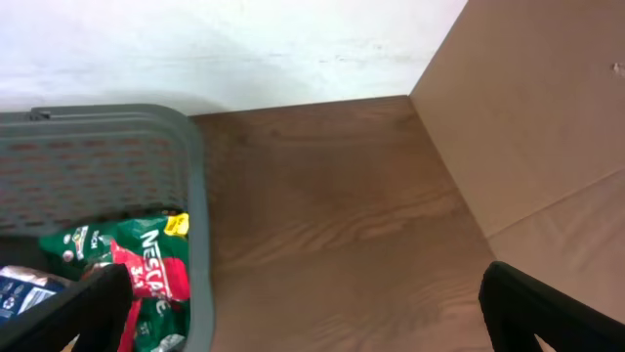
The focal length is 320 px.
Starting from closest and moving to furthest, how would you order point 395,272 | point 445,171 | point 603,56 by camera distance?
point 603,56 < point 395,272 < point 445,171

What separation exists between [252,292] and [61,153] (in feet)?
1.143

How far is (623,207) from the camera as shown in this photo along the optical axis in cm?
43.3

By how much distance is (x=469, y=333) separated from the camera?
572 millimetres

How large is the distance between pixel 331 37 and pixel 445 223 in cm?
45.1

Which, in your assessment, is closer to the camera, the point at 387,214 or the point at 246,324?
the point at 246,324

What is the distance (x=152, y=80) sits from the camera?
0.595 metres

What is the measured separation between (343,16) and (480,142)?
372 millimetres

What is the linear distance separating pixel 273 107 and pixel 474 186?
0.484 meters

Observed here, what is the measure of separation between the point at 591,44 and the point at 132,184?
66.8 centimetres

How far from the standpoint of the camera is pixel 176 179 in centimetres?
43.8

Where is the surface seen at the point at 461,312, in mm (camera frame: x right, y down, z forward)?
(284, 257, 588)

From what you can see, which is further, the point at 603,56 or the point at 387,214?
the point at 387,214

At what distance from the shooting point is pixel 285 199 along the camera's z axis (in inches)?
25.28

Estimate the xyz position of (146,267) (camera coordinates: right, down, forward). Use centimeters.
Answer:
(-4.6, 2.6, 8.9)

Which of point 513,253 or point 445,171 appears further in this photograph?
point 445,171

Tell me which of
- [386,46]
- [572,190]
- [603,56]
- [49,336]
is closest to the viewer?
[49,336]

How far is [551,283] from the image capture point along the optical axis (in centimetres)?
55.0

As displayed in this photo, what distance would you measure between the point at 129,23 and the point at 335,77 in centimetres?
41.2

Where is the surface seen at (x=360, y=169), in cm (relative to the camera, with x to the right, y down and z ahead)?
(11.4, -1.1, 70.9)

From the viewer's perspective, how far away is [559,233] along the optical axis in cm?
52.3

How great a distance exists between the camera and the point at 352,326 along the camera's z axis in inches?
21.51

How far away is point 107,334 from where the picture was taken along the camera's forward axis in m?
0.083
